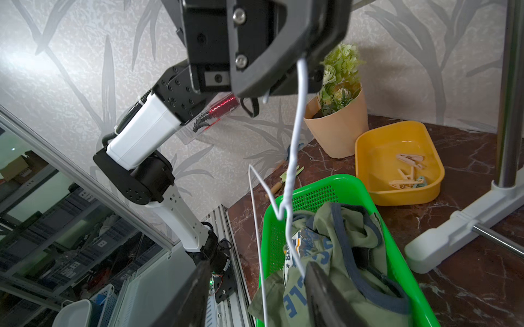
Tell me the sideways offset of the green basket at <342, 188> relative to the end effector.
A. left 22.2 centimeters
B. right 22.2 centimeters
-> B
Along the approach direction, how far is the green basket at <342, 188> past the fingertips?
A. 33.9 centimeters
B. 56.7 centimeters
C. 94.8 centimeters
-> A
